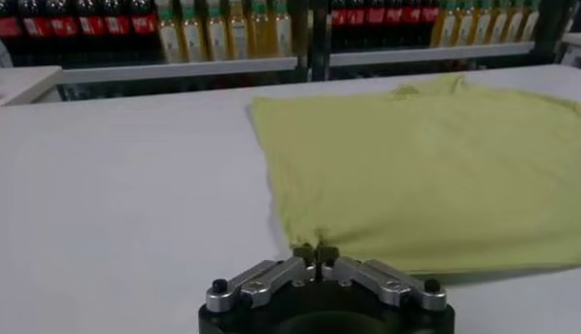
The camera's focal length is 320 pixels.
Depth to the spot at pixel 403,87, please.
56.5 cm.
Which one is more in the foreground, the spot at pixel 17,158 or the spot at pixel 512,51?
The spot at pixel 17,158.
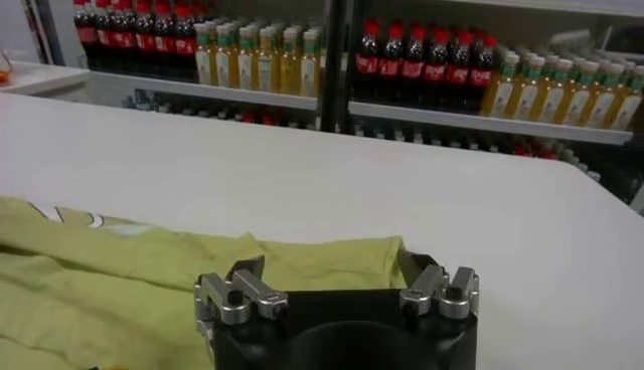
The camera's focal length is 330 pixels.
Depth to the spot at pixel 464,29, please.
111.7 cm.
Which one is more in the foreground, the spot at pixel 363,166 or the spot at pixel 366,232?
The spot at pixel 366,232.
